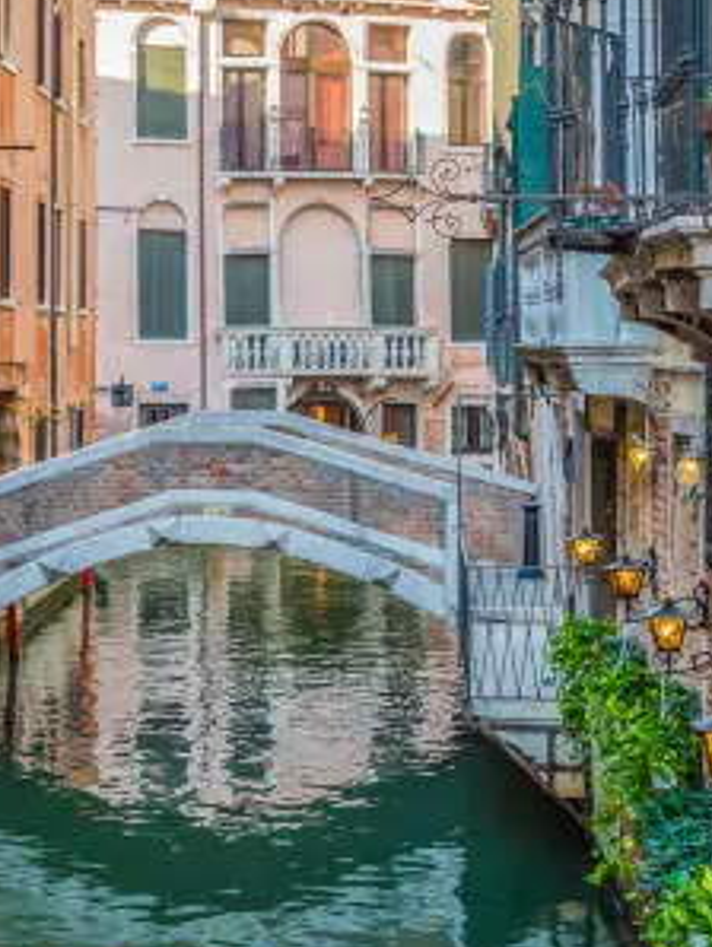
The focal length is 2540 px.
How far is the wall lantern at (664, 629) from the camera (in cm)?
1134.4
